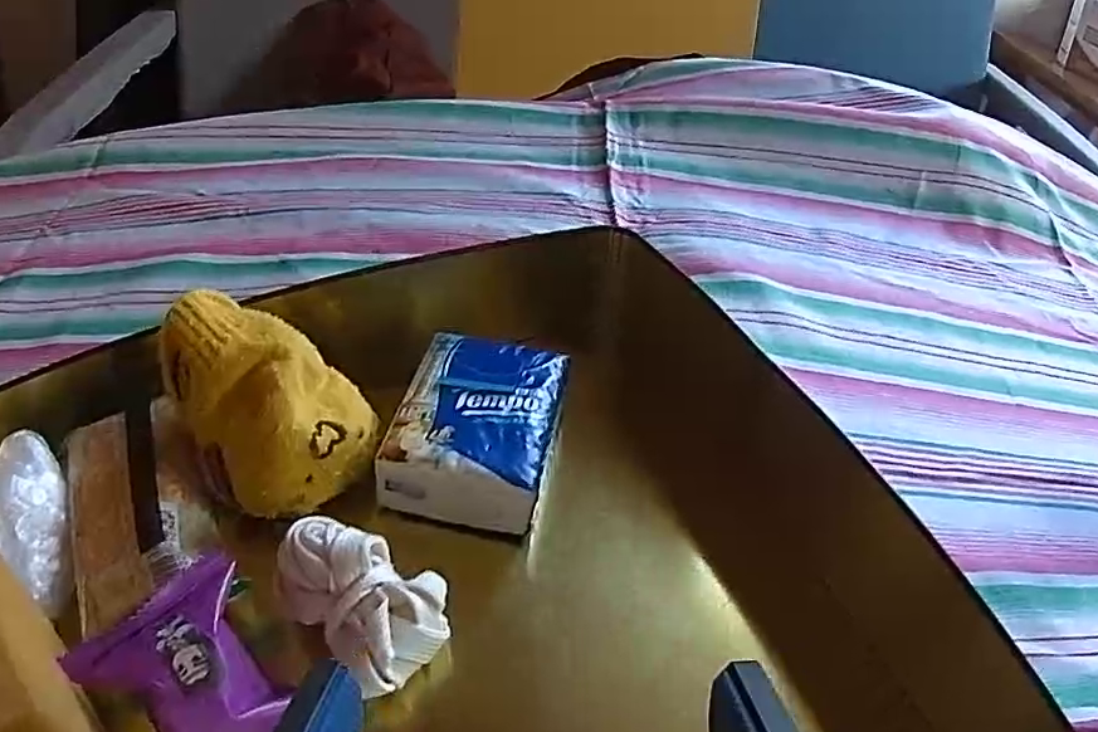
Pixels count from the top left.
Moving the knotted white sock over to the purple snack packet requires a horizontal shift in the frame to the left.
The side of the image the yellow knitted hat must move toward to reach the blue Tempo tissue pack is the right.
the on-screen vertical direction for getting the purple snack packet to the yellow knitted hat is up
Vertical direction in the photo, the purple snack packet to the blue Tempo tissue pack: up.
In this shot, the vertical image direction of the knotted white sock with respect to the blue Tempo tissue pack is down.
